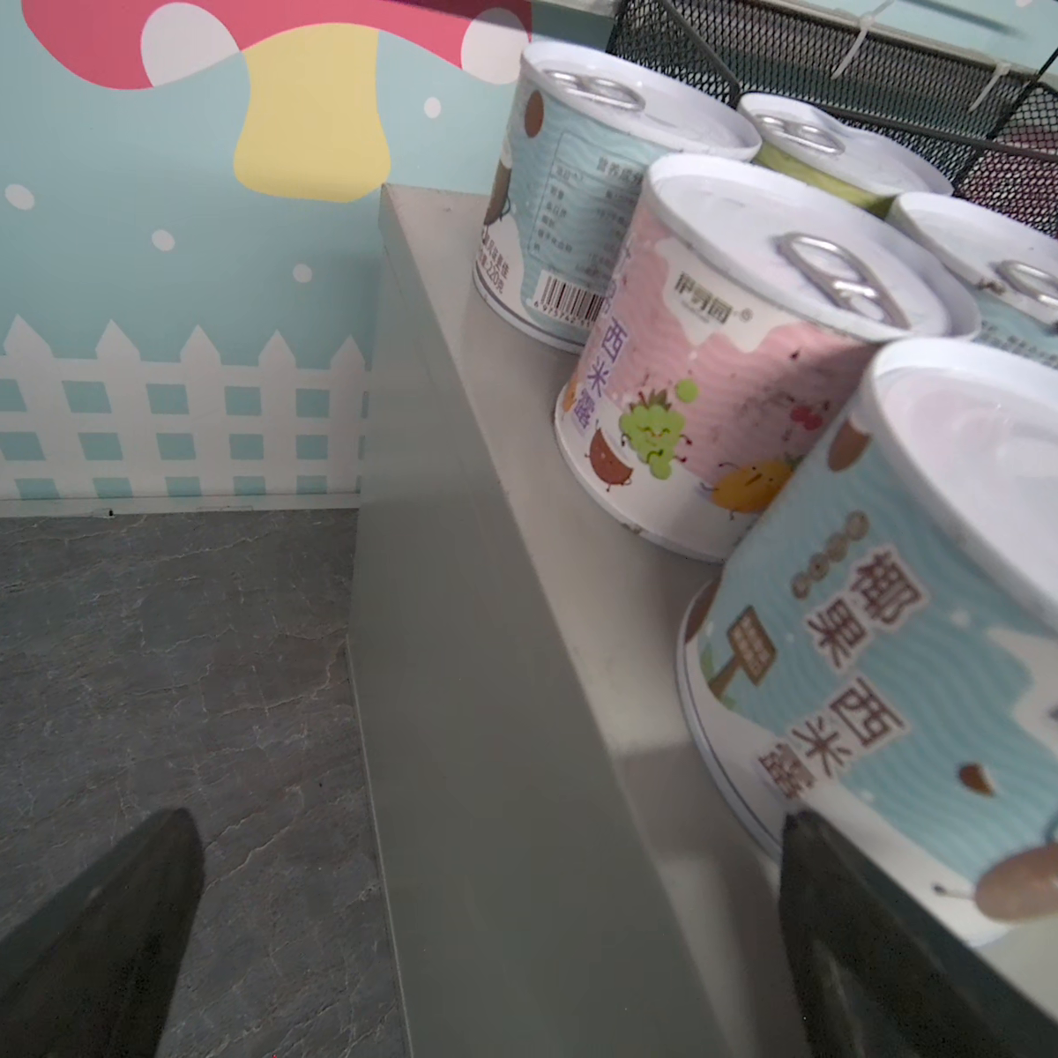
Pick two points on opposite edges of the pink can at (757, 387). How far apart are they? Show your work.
Real size ≈ 9.2 cm
Edge pixels: (693, 557), (830, 196)
Apparent size = sqrt((830 - 693)^2 + (557 - 196)^2) = 386 px
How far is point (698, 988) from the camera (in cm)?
8.9
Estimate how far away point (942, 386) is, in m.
0.10
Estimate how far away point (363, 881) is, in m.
0.39
